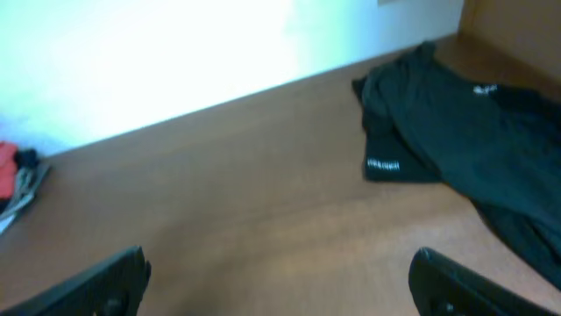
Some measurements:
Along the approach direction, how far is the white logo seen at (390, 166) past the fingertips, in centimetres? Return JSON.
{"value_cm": 36.7}
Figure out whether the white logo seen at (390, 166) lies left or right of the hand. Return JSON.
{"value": "right"}
